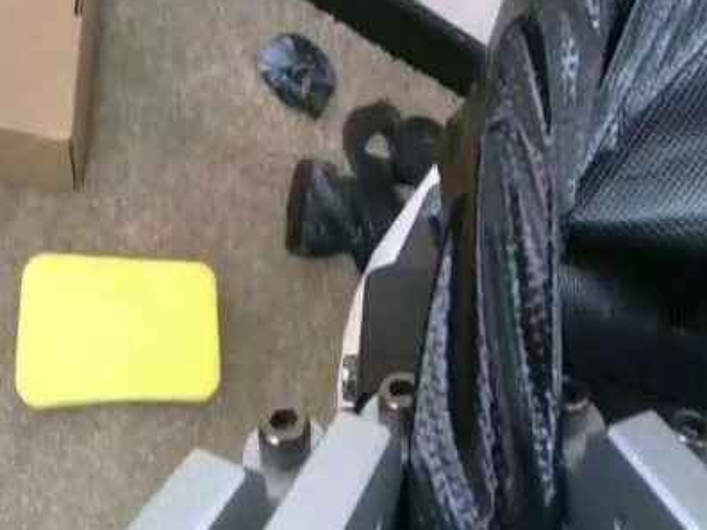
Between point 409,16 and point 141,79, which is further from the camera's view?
point 409,16

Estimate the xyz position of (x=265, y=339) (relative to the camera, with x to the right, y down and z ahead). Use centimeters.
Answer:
(-6.2, 4.0, 42.1)

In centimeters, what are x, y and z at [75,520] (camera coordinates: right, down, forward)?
(-15.9, 11.1, 34.6)

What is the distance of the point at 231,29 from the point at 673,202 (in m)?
0.42

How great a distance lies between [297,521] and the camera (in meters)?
0.07

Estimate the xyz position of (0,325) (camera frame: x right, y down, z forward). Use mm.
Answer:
(-211, 27, 362)

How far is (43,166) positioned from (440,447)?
357 mm

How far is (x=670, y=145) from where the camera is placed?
0.11 meters

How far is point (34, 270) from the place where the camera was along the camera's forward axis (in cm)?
35.7

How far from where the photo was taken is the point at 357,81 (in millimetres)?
510

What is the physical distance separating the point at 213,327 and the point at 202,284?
0.075ft

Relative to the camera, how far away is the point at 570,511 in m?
0.09

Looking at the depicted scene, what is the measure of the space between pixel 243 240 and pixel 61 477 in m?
0.16

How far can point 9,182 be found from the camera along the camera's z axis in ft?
1.25

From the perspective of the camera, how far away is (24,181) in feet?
1.25

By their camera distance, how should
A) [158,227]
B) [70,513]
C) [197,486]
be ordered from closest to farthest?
[197,486] < [70,513] < [158,227]

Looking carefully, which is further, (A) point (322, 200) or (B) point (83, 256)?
(A) point (322, 200)

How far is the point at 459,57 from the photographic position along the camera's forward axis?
51.5 cm

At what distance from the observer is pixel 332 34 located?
0.51m

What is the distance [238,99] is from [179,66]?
0.05 m

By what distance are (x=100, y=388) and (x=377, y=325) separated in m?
0.28

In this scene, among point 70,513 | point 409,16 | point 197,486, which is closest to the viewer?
point 197,486

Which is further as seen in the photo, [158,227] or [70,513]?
[158,227]
